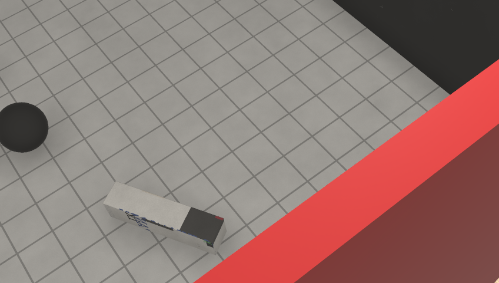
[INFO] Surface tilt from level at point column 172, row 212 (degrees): 0
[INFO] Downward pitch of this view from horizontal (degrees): 57
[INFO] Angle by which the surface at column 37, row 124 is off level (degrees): 64
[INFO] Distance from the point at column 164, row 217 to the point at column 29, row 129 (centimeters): 19.1
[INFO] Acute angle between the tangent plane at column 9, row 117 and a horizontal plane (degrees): 11
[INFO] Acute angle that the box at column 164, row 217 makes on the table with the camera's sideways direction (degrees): 22
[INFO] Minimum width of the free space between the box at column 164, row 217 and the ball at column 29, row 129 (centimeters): 11.4
